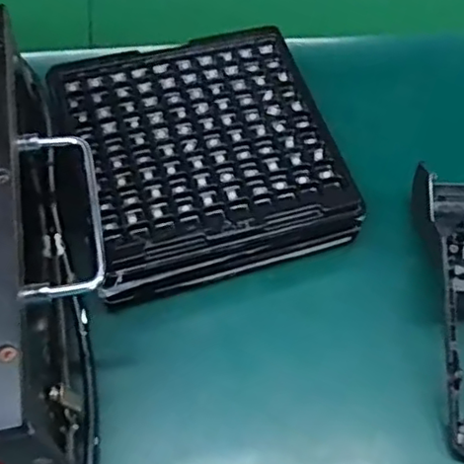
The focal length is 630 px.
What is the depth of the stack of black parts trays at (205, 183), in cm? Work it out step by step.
Endpoints: (105, 275), (366, 208)
True span: about 17.5 cm
Span in the image = sqrt((366 - 105)^2 + (275 - 208)^2) = 269 px
Depth = focal length * true span / span in the image = 630 * 17.5 / 269 = 41.0 cm
